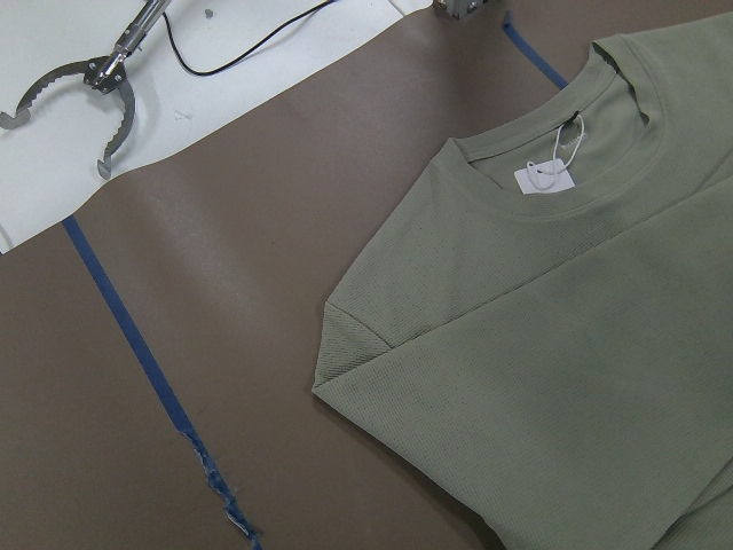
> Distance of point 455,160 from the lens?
approximately 427 mm
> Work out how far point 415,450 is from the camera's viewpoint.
approximately 349 mm
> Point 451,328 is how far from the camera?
approximately 377 mm
